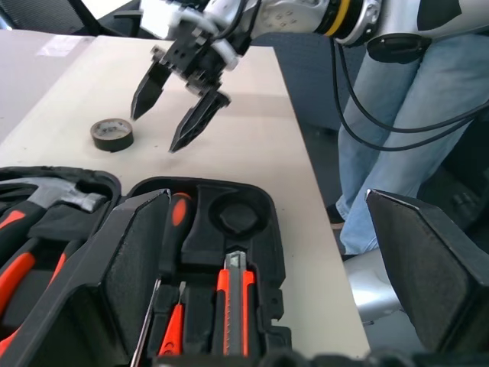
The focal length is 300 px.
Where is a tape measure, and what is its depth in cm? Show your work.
Pixel: (112, 135)
Opposite edges: (93, 139), (131, 131)
Apparent size = sqrt((131 - 93)^2 + (139 - 131)^2) = 39 px
Real size ≈ 4.6 cm
Distance from the camera = focal length * real size / apparent size = 300 * 4.6 / 39 = 35.4 cm
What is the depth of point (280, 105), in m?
0.50
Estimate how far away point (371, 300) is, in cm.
41.2
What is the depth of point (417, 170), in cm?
77.3
